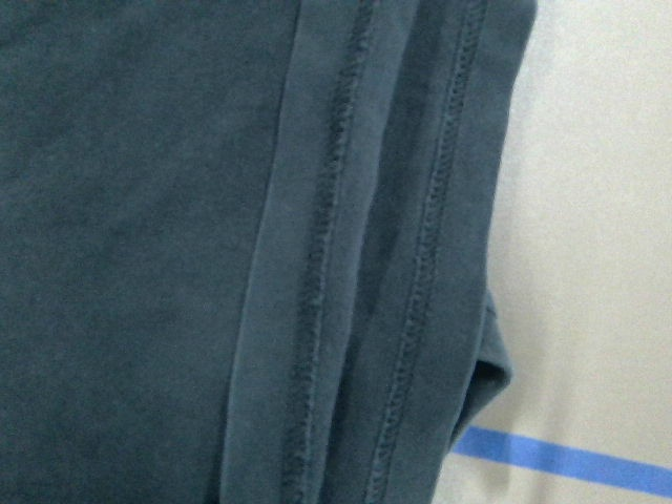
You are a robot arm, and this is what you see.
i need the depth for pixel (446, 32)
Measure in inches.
6 inches
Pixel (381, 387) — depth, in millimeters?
139 millimeters
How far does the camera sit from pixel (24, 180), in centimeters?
12 centimeters
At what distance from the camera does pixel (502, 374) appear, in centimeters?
14 centimeters
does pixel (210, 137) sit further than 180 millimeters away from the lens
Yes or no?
no
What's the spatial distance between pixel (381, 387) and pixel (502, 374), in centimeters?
4 centimeters
